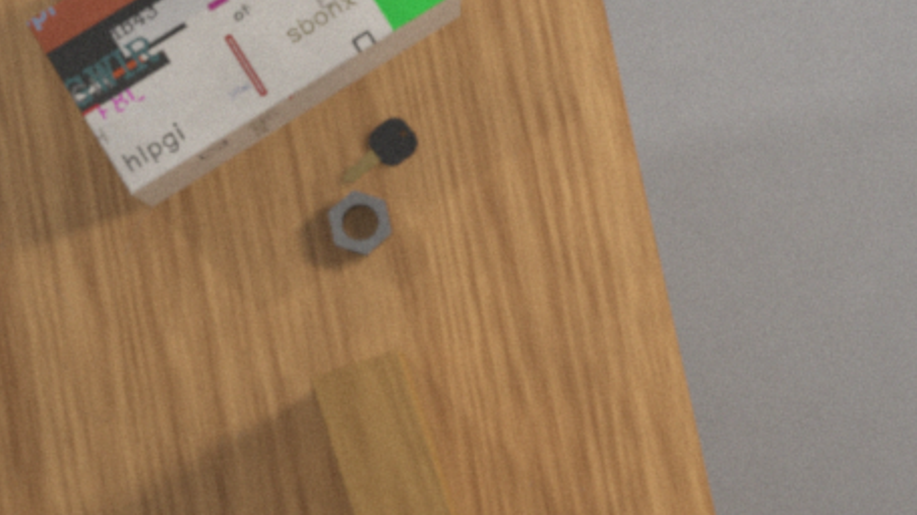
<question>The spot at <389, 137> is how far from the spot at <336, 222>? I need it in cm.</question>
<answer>6</answer>
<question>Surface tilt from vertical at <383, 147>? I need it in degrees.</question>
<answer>89</answer>
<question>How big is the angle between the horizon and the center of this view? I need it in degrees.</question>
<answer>85</answer>
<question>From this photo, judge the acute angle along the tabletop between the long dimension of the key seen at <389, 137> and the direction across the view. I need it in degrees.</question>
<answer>38</answer>
